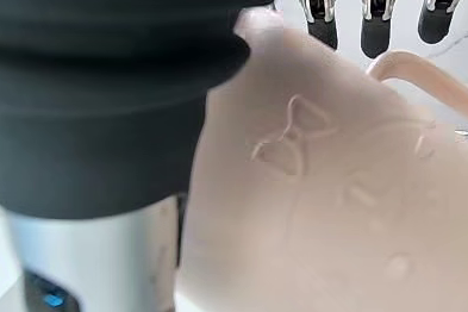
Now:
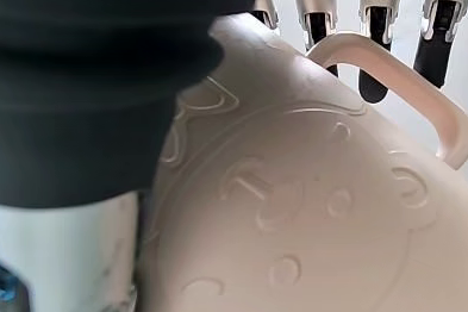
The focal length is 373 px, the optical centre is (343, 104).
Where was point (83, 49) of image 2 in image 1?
on the gripper
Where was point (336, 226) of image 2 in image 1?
out of view
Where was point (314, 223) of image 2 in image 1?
out of view
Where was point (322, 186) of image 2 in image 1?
out of view
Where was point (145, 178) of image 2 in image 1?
on the gripper
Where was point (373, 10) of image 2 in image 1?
on the gripper
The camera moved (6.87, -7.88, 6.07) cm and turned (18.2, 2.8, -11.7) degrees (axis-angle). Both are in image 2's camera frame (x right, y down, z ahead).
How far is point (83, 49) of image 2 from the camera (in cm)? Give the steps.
In image 1: it moves with the camera, so can't triangulate
Estimated depth: about 4.7 cm
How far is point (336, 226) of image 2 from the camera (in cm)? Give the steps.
In image 1: out of view, so can't triangulate
Estimated depth: about 7.8 cm
